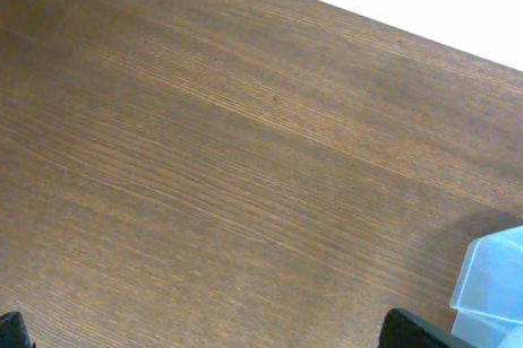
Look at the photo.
1. Please say if the container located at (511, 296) is on the left or right of the tool.
Right
2. Depth of the container from the viewer?
30.6 cm
